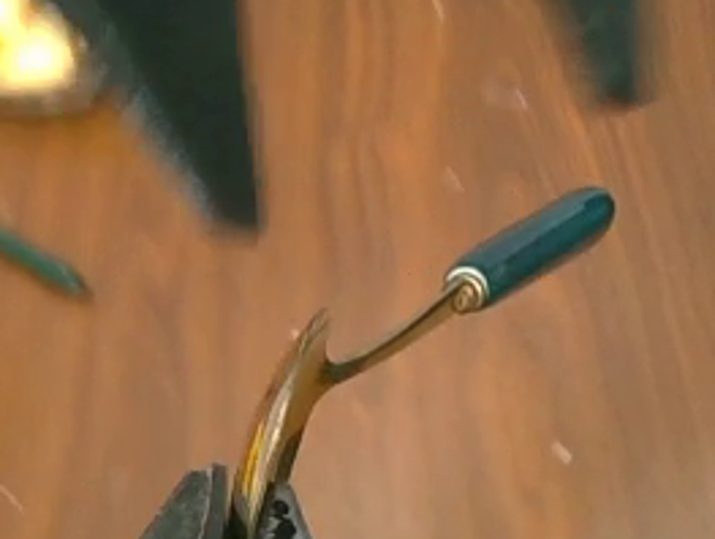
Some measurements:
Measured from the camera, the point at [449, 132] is 59.5 centimeters away.
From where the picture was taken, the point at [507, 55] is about 61.8 centimeters away.
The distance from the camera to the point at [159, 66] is 20.2 centimeters.
